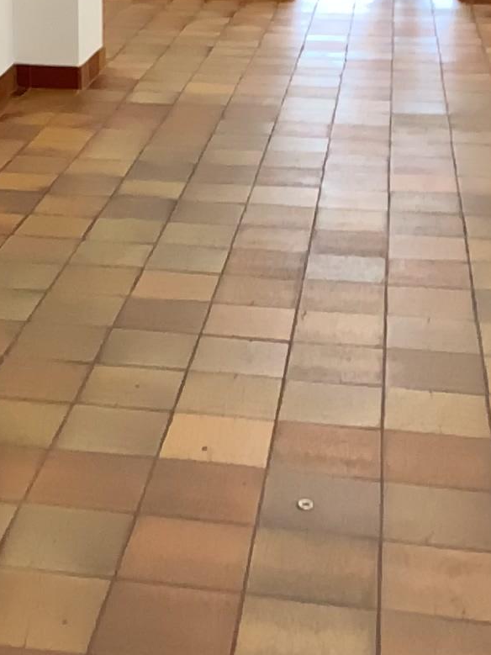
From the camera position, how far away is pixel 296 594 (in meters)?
2.58

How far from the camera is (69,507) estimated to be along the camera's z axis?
2.83m

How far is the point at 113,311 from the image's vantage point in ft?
12.6

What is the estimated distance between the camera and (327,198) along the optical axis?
15.9ft

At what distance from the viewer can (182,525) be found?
2.79 meters

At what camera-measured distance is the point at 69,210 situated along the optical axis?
463 cm

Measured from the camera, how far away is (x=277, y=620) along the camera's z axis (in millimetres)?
2497

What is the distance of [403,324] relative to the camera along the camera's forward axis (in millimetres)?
3823

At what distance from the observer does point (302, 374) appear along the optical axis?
349cm
